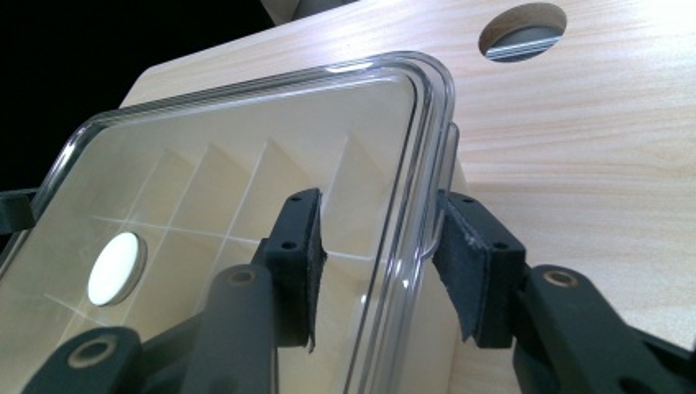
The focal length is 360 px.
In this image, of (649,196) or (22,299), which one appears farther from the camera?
(22,299)

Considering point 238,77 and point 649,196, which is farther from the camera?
point 238,77

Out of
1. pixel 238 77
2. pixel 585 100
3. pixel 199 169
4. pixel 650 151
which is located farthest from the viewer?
pixel 238 77

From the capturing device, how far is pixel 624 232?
14.5 cm

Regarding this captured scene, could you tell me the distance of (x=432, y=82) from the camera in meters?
0.117

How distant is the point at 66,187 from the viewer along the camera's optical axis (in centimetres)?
26.0

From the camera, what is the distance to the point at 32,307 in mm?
243

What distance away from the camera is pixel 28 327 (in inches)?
9.51

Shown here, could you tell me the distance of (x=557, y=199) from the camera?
0.538ft

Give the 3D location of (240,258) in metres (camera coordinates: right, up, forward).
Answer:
(-0.056, -0.032, 0.185)

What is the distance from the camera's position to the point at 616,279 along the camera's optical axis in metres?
0.139

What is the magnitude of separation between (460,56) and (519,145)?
84 mm

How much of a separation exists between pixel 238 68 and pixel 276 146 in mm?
234

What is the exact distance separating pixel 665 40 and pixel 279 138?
0.651 ft

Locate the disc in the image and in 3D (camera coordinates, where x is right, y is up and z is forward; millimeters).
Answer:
[115, 266], at (-112, -34, 171)

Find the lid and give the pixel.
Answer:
[247,140]

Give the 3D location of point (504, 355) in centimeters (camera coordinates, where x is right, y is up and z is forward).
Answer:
(6.5, -6.5, 14.6)

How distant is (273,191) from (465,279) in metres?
0.145

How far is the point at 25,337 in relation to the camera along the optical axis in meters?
0.240
